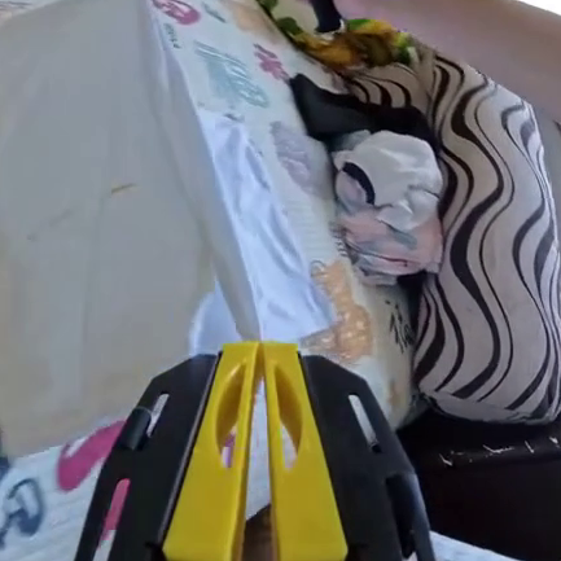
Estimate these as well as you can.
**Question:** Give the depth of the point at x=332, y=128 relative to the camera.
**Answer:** I'd estimate 0.728 m.

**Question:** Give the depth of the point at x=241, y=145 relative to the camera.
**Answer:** I'd estimate 0.533 m.

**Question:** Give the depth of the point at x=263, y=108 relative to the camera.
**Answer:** I'd estimate 0.629 m.

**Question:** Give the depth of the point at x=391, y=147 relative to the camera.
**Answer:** I'd estimate 0.667 m.

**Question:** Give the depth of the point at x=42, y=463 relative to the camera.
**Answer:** I'd estimate 0.214 m.

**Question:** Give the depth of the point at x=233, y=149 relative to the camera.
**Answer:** I'd estimate 0.515 m.

